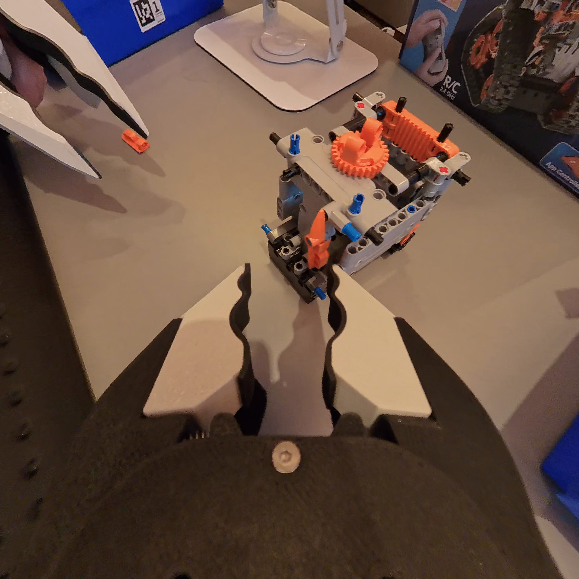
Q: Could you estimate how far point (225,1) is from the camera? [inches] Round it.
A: 15in
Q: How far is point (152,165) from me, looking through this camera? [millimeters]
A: 255mm
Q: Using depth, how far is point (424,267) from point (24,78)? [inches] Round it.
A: 14in
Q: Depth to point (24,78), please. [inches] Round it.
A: 8in
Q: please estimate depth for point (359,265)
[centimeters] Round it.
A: 16cm
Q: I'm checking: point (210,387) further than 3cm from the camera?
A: yes
